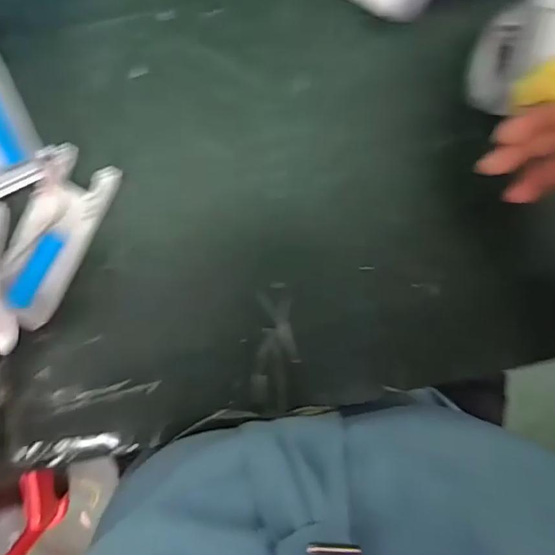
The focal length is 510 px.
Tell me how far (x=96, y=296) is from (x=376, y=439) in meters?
0.191

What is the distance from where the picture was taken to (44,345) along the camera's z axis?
323 millimetres

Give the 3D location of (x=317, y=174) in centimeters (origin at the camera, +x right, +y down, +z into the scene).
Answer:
(2.5, -6.7, 32.5)

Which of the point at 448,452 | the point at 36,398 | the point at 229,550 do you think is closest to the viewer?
the point at 229,550

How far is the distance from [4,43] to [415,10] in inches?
9.47

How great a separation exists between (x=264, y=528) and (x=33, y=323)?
0.587 ft

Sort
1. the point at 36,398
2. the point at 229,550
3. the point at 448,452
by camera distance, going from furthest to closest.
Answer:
the point at 36,398 > the point at 448,452 > the point at 229,550

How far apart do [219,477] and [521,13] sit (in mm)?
304

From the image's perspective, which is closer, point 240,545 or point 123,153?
point 240,545

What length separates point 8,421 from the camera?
1.062 ft

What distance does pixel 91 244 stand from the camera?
314mm

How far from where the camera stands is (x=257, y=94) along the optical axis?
310mm

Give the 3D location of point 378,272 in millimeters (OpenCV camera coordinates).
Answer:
(66, -4, 336)

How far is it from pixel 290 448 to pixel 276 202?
14.8 cm

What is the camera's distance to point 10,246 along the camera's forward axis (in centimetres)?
30.5

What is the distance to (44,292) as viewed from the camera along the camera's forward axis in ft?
1.021

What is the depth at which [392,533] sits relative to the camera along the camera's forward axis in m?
0.257

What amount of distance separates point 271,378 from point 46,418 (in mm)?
147

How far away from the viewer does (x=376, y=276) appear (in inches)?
13.25

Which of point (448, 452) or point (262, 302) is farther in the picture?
point (262, 302)

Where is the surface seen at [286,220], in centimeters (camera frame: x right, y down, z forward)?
(0.6, -3.7, 32.8)

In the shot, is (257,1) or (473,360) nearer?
(257,1)

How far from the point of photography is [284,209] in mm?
327
